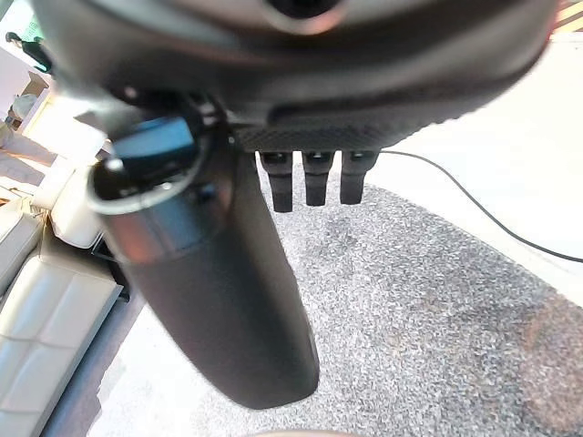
1. what depth is the spot at (567, 104) at
In cm, please. Format: JSON
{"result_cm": 35.4}
2. checking depth order, the spot at (462, 338) or the spot at (427, 68) nearer the camera? Format: JSON
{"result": "spot at (427, 68)"}
3. From the camera, how far is the spot at (241, 218) in cm? Format: JSON
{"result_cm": 6.6}
4. How far apart are the spot at (140, 328) and the spot at (567, 104) in real space, point to point in cm? Format: JSON
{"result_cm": 99.5}
5. Does the spot at (22, 228) lie beyond 50 centimetres of the camera? Format: JSON
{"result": true}
6. Please report the distance between the lens and the spot at (51, 232). In cm, please. Format: JSON
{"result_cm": 83.8}
7. please estimate depth for the spot at (140, 328)
In cm, please. Format: JSON
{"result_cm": 77.1}
